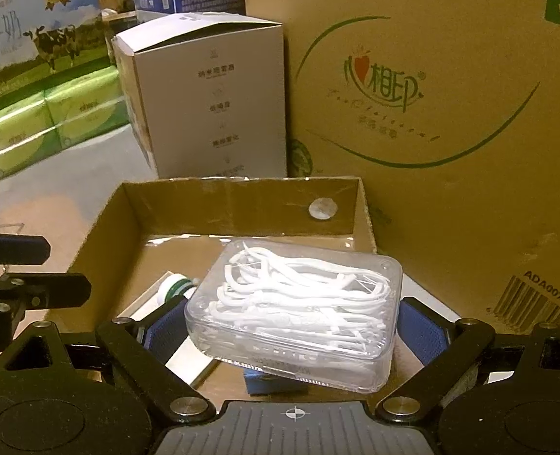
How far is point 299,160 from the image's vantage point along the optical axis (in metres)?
0.36

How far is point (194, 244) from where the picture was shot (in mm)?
331

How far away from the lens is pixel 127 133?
0.53m

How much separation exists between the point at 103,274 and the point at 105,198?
0.549 feet

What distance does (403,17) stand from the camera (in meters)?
0.18

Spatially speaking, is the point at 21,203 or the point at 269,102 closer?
the point at 269,102

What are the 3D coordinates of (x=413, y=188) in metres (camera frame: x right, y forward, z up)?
(0.095, 0.246, 0.027)

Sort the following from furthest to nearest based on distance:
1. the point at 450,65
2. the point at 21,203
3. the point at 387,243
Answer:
the point at 21,203
the point at 387,243
the point at 450,65

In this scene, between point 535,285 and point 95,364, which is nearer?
point 95,364

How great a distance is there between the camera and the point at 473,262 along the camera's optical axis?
22.5 cm

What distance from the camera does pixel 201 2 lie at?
0.35m

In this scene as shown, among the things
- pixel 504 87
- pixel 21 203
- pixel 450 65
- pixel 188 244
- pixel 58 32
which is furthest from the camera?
pixel 58 32

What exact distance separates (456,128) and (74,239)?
1.224ft

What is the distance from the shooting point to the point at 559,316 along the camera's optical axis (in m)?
0.18

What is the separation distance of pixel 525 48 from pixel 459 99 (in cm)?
5.4

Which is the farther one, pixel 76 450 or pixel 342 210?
pixel 342 210

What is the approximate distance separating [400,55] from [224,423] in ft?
0.73

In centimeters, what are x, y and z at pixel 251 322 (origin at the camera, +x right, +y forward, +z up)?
(-1.0, 12.7, -3.4)

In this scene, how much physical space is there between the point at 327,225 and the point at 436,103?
6.16 inches

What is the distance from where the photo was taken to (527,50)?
132mm

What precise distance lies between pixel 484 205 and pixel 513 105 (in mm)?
68

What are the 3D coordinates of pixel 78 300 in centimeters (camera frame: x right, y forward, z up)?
(-10.9, 17.3, -4.0)

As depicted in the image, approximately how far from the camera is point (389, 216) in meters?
0.28
